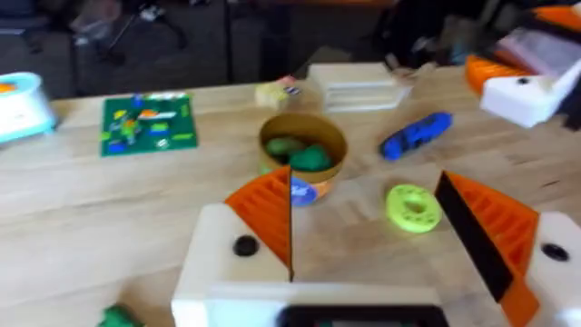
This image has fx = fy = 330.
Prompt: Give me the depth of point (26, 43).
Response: 2047 millimeters

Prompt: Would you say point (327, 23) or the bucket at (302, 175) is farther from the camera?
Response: point (327, 23)

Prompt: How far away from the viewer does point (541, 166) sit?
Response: 683 millimeters

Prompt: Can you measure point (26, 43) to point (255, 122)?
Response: 2190 millimeters

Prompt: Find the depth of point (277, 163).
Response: 461 millimeters

